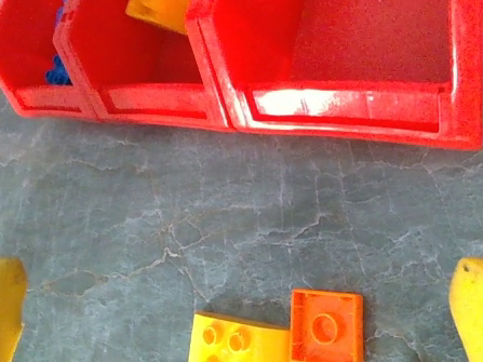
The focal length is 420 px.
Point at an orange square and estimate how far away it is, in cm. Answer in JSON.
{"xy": [326, 331], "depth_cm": 19.3}
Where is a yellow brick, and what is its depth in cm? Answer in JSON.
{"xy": [236, 352], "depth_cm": 19.8}
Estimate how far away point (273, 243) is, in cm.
23.1
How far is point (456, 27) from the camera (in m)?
0.15
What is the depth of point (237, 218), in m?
0.25
